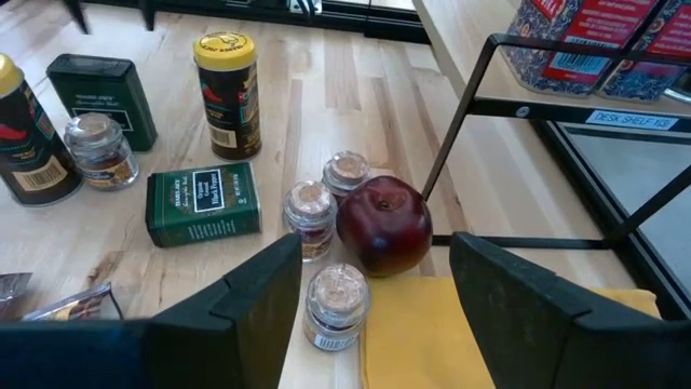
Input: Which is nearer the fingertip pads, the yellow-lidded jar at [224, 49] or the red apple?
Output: The red apple.
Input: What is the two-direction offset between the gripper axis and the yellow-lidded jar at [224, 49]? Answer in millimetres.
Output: Left by 104 millimetres, up by 65 millimetres.
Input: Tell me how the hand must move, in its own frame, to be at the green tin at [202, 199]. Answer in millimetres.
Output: Left by 120 millimetres, down by 43 millimetres, forward by 152 millimetres.
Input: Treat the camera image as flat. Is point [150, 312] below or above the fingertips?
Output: Below.
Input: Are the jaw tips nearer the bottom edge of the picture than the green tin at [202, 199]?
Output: Yep.
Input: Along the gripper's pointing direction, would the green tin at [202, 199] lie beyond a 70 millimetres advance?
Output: Yep.
